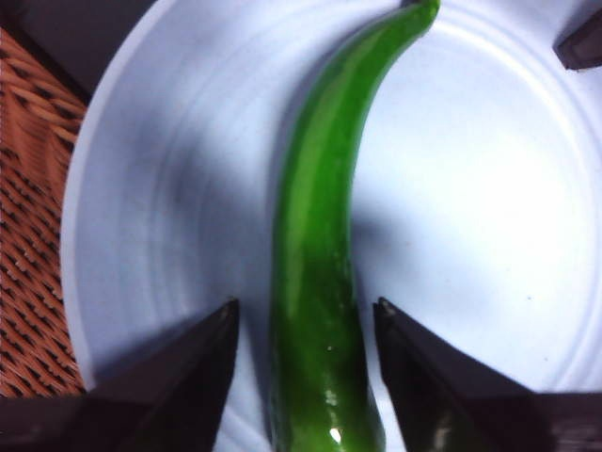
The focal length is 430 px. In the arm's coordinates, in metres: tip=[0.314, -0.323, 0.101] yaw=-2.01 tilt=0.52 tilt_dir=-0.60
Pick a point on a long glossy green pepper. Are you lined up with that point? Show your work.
Long glossy green pepper: at (324, 411)
Going straight down, the gripper lands at: (307, 313)
Gap right in the picture ≈ 0.002 m
Gap up in the picture ≈ -0.022 m
Picture right, in the arm's axes = (cos(yaw), sin(yaw)) = (cos(-2.01), sin(-2.01)) = (-0.425, -0.905)
Picture up, in the arm's axes = (-sin(yaw), cos(yaw)) = (0.905, -0.425)
Move = gap right * picture right + gap up * picture up = 0.002 * (-0.425, -0.905) + (-0.022) * (0.905, -0.425) = (-0.021, 0.008) m
Goal = tip + move = (0.314, -0.323) + (-0.021, 0.008) = (0.293, -0.315) m
Length of the move = sqrt((-0.021)^2 + 0.008^2) = 0.022 m
Lined up (within 0.02 m)? 0.022 >= 0.02, so no
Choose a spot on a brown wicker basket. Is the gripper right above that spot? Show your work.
Brown wicker basket: at (40, 113)
Going straight down, the gripper lands at: (307, 313)
Gap right in the picture ≈ -0.095 m
Gap up in the picture ≈ 0.071 m
Picture right, in the arm's axes = (cos(yaw), sin(yaw)) = (cos(-2.01), sin(-2.01)) = (-0.425, -0.905)
Picture up, in the arm's axes = (-sin(yaw), cos(yaw)) = (0.905, -0.425)
Move = gap right * picture right + gap up * picture up = -0.095 * (-0.425, -0.905) + 0.071 * (0.905, -0.425) = (0.105, 0.056) m
Goal = tip + move = (0.314, -0.323) + (0.105, 0.056) = (0.419, -0.267) m
Length of the move = sqrt(0.105^2 + 0.056^2) = 0.119 m
Lined up (within 0.02 m)? 0.119 >= 0.02, so no
